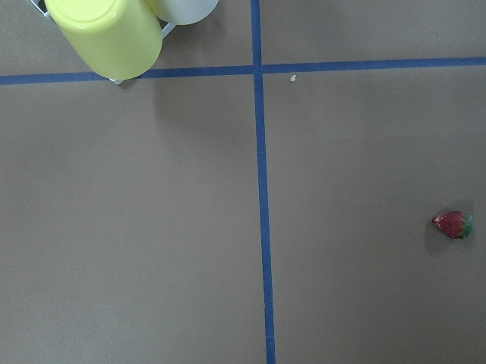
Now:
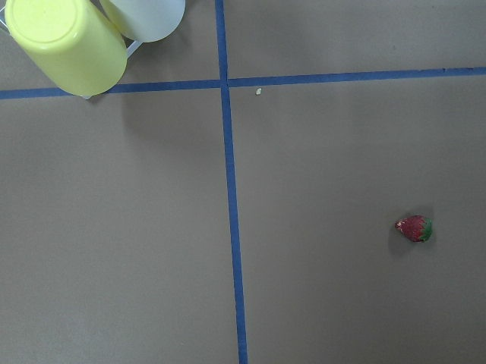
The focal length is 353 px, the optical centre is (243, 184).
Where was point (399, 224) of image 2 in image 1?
[436, 219]
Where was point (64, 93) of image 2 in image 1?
[95, 77]
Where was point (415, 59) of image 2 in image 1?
[459, 46]
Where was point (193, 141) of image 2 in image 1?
[224, 129]
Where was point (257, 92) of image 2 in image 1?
[292, 79]
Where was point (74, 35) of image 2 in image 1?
[113, 14]
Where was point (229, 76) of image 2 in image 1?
[263, 62]
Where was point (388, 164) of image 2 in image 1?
[427, 156]
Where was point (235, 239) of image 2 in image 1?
[265, 230]
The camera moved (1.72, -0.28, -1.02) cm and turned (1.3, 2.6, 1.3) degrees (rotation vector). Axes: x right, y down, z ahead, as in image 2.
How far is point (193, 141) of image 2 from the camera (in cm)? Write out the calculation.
Same point in image 1: (224, 129)
Lens distortion: small
With the camera's turn undone = (224, 129) rotated by (-1.3, -2.6, -1.3) degrees = (207, 138)
Shift in x = 207 − 193 = 14 px
Pixels from centre = 207 − 243 = -36 px
Depth = (focal length × move right − pixels from centre × move ahead) ÷ shift = (353 × 1.72 − (-36) × (-1.02)) ÷ 14 = (607.16 − 36.72) ÷ 14 = 570.44 ÷ 14 = 40.7 cm
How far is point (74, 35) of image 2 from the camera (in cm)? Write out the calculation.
Same point in image 1: (113, 14)
Lens distortion: small
With the camera's turn undone = (113, 14) rotated by (-1.3, -2.6, -1.3) degrees = (92, 24)
Shift in x = 92 − 74 = 18 px
Pixels from centre = 92 − 243 = -151 px
Depth = (focal length × move right − pixels from centre × move ahead) ÷ shift = (353 × 1.72 − (-151) × (-1.02)) ÷ 18 = (607.16 − 154.02) ÷ 18 = 453.14 ÷ 18 = 25.2 cm
